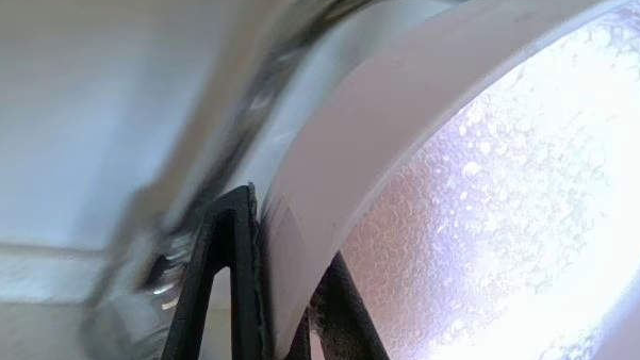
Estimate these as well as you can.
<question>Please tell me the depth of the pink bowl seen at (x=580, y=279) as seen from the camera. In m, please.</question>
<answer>0.192 m.</answer>
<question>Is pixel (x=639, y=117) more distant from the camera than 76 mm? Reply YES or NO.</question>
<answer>YES.</answer>
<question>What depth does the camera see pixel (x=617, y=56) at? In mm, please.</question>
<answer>159 mm.</answer>
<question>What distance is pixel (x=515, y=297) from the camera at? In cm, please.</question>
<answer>19.1 cm.</answer>
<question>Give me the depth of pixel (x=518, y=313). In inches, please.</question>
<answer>7.6 in.</answer>
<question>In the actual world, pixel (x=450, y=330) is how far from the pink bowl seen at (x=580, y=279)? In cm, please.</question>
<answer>3.5 cm.</answer>
